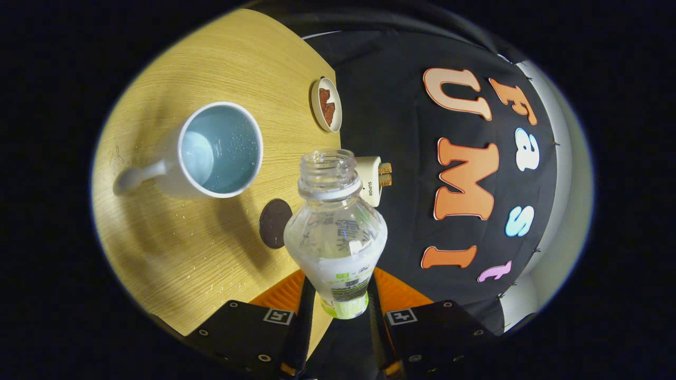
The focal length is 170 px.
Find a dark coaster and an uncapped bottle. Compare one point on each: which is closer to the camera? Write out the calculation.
Dark coaster: at (273, 223), depth ≈ 29.8 cm
Uncapped bottle: at (338, 232), depth ≈ 8.0 cm
Comparison: 8.0 < 29.8
Closer to the camera: uncapped bottle
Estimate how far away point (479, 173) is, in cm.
52.2
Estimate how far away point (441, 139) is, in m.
0.541
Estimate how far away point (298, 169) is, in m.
0.405
